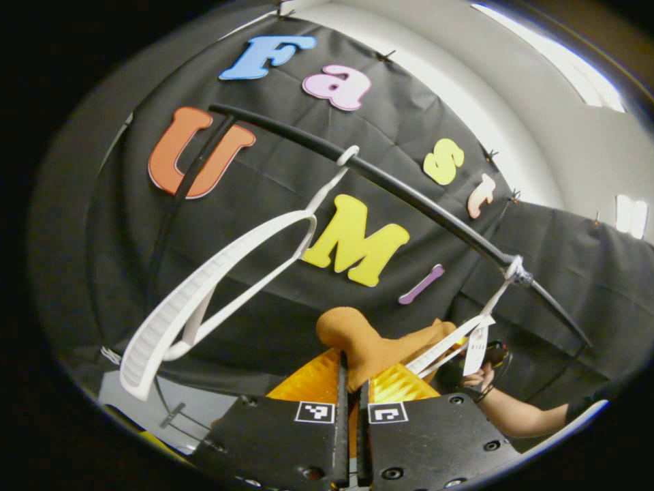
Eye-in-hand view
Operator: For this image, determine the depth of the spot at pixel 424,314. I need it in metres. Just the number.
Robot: 0.85
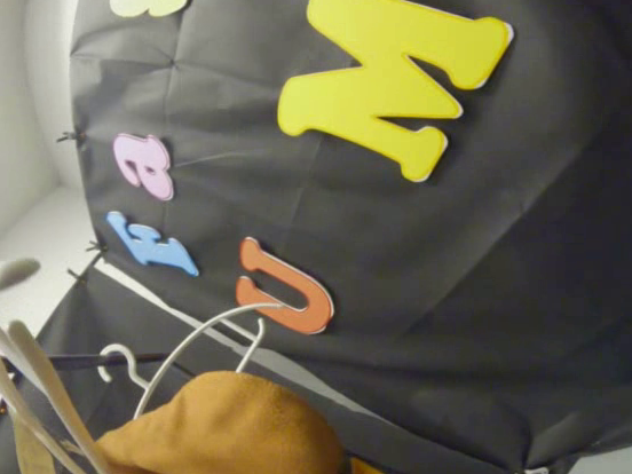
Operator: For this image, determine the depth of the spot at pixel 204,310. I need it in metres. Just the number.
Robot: 1.17
